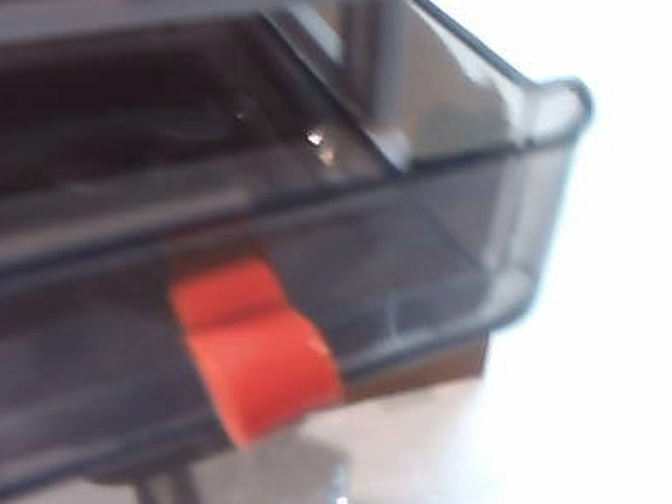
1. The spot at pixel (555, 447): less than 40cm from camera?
yes
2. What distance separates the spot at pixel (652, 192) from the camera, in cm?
36.0cm
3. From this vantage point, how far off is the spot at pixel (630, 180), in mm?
367mm
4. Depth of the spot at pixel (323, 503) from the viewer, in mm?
228mm
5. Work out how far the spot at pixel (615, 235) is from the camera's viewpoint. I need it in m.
0.333m
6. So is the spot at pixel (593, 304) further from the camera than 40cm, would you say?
no
